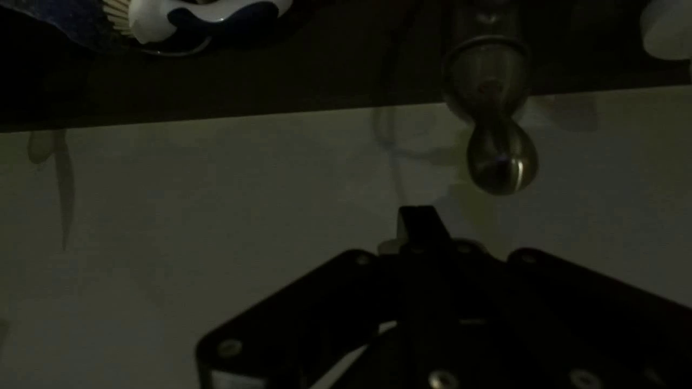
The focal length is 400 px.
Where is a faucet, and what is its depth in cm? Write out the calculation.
Pixel: (486, 50)
Opposite edges: (445, 99), (528, 93)
Apparent span = √((528 - 445)² + (99 - 93)²) = 83 px
True span ≈ 4.4 cm
Depth = focal length · true span / apparent span = 400 · 4.4 / 83 = 21.2 cm
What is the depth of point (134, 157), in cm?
42.4
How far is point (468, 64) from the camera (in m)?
0.217
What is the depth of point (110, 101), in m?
0.438
